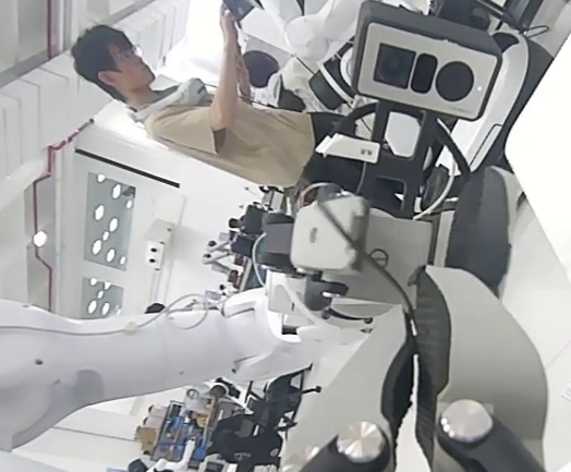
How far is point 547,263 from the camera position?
5.072ft

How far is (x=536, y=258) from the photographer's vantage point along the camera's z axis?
1636mm

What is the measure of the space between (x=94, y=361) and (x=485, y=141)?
147.7 centimetres

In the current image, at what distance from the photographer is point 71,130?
591.5 cm

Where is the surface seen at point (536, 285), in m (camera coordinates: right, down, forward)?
(0.904, 0.165, 1.589)

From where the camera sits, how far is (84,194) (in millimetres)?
6025

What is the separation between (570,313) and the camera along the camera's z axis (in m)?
1.342

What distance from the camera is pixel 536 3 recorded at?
2.092m

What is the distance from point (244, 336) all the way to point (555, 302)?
1244 millimetres

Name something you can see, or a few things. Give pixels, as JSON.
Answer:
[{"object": "thin black zip tie", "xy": [385, 278]}]

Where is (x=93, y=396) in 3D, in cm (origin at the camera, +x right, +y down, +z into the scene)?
(-19.8, 17.9, 58.7)

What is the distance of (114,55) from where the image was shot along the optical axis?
2.038 metres

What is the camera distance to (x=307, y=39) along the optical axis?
1543 mm
